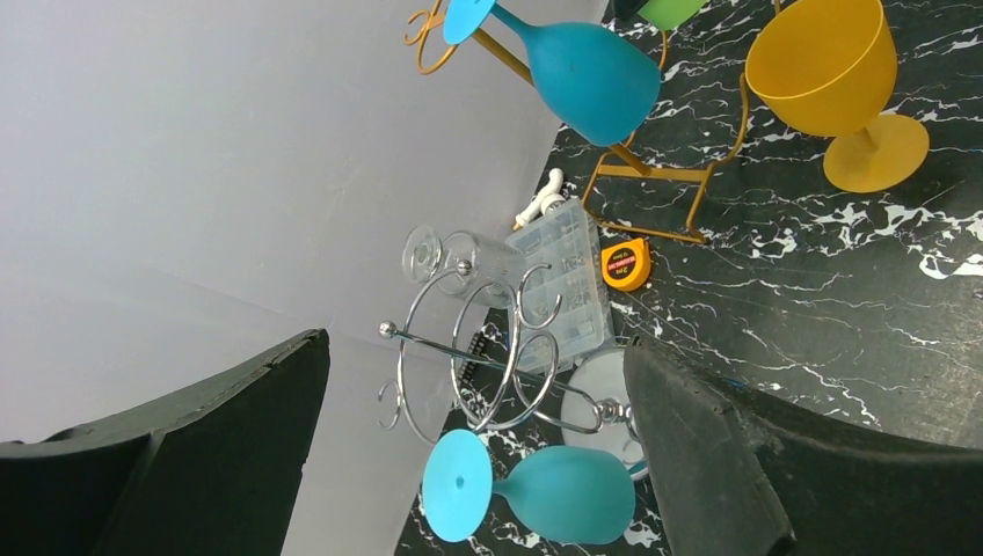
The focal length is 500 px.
If the end effector travels 21 cm straight along where it's pointed, does it stop short of the chrome spiral rack at (609, 410)? (yes/no) -> no
how far is the chrome spiral rack at (609, 410) off the gripper centerline, left or right? -> right: 14 cm
